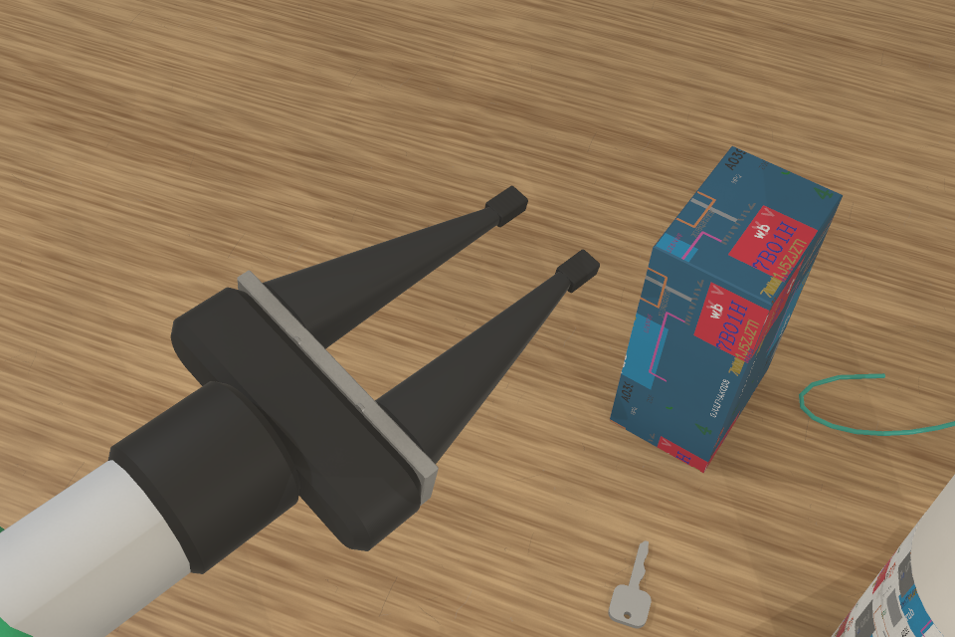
Q1. Looking at this photo, what's the depth of the box at pixel 718,304? Reply in plain English.
A1. Looks like 52.3cm.

Q2. Could you tell me how far apart the box at pixel 718,304 and the key at pixel 632,595 really are? Reply in plain English.
A2. Around 16.5cm.

Q3. What distance separates the key at pixel 632,595 from the camera? Reply in plain English.
A3. Somewhere near 57.0cm.

Q4. Is the spot at 384,190 at less than 30cm from the camera? Write 1 for yes and 0 for no.
A4. 0

Q5. Depth to the spot at 942,401, please. Reply in plain English.
A5. Roughly 66.3cm from the viewpoint.

Q6. For this image, determine the depth of the spot at 634,304. Reply in plain English.
A6. It's roughly 70.2cm from the lens.

Q7. is the camera less than 120cm away from the spot at 636,596
Write 1 for yes and 0 for no.
A7. 1

